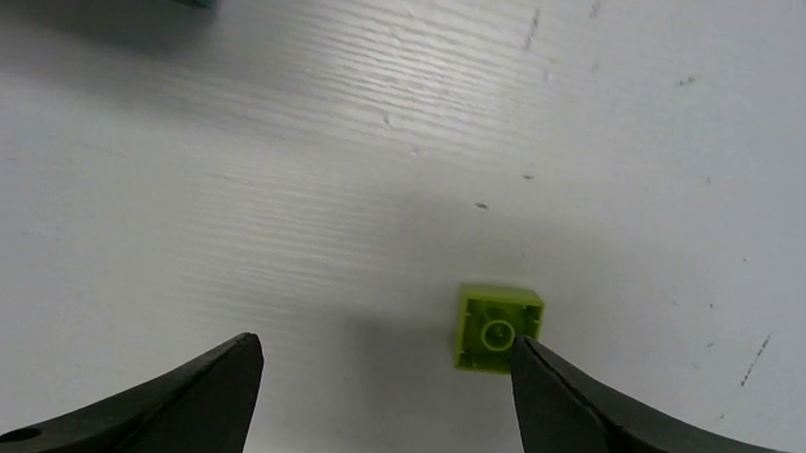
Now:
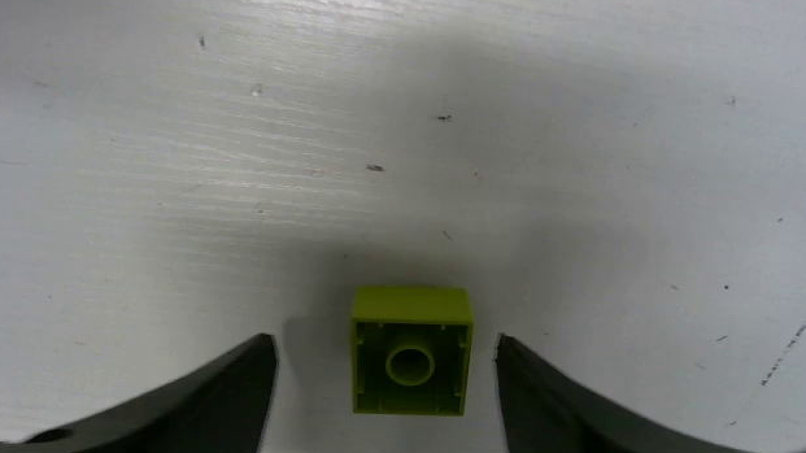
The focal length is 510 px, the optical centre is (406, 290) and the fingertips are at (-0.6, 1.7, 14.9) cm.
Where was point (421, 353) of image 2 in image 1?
[506, 326]
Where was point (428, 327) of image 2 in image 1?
[513, 308]
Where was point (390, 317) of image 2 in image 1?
[490, 297]
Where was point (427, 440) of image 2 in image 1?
[481, 427]
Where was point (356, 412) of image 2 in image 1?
[457, 367]
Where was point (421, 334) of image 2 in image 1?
[507, 313]
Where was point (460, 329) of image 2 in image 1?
[534, 309]
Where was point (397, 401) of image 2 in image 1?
[486, 362]
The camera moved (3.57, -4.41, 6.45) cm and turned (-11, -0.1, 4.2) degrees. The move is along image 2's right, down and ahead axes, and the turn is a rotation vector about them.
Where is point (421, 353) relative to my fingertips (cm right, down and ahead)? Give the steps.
Same point in image 1: (506, 326)
Lens distortion: small
With the camera's turn undone = (506, 326) rotated by (11, 0.1, -4.2) degrees = (506, 220)
Shift in y = 220 − 353 = -133 px
Pixels from centre = 220 − 290 = -70 px
Depth = (focal length × move down − pixels from centre × move ahead) ÷ shift = (510 × (-4.41) − (-70) × 6.45) ÷ (-133) = (-2249.1 − (-451.5)) ÷ (-133) = -1797.6 ÷ (-133) = 13.5 cm
Right of the camera = (x − centre x) × depth ÷ focal length = (421 − 406) × 13.5 ÷ 510 = 0.4 cm
Down from the camera = (y − centre y) × depth ÷ focal length = (353 − 290) × 13.5 ÷ 510 = 1.7 cm
From the fingertips = (right, down, depth) − fingertips = (0.4, 1.7, 13.5) − (-0.6, 1.7, 14.9) = (1.0, 0.0, -1.4) cm
If I closed now, would that point be between the fingertips? maybe
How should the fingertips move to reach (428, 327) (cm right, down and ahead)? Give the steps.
Same point in image 1: (513, 308)
Lens distortion: small
With the camera's turn undone = (513, 308) rotated by (11, 0.1, -4.2) degrees = (513, 201)
Shift in y = 201 − 327 = -126 px
Pixels from centre = 201 − 290 = -89 px
Depth = (focal length × move down − pixels from centre × move ahead) ÷ shift = (510 × (-4.41) − (-89) × 6.45) ÷ (-126) = (-2249.1 − (-574.05)) ÷ (-126) = -1675.05 ÷ (-126) = 13.3 cm
Right of the camera = (x − centre x) × depth ÷ focal length = (428 − 406) × 13.3 ÷ 510 = 0.6 cm
Down from the camera = (y − centre y) × depth ÷ focal length = (327 − 290) × 13.3 ÷ 510 = 1.0 cm
From the fingertips = (right, down, depth) − fingertips = (0.6, 1.0, 13.3) − (-0.6, 1.7, 14.9) = (1.2, -0.7, -1.6) cm
If I closed now, would that point be between the fingertips? maybe
